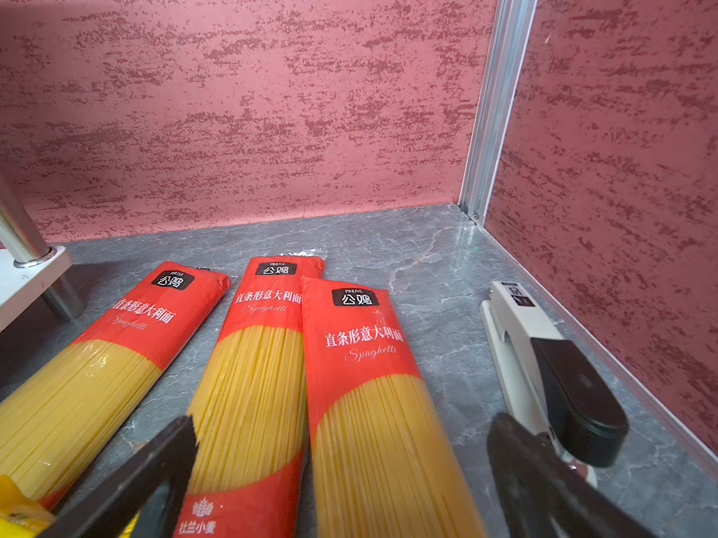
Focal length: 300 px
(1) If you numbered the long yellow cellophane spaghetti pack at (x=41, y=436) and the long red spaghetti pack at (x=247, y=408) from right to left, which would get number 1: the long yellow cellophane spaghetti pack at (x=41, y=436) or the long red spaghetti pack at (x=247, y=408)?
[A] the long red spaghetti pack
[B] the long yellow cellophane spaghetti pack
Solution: A
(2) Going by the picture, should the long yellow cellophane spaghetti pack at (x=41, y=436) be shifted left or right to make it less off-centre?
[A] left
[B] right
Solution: B
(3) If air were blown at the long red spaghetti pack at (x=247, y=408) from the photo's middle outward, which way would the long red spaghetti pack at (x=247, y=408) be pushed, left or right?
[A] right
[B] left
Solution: B
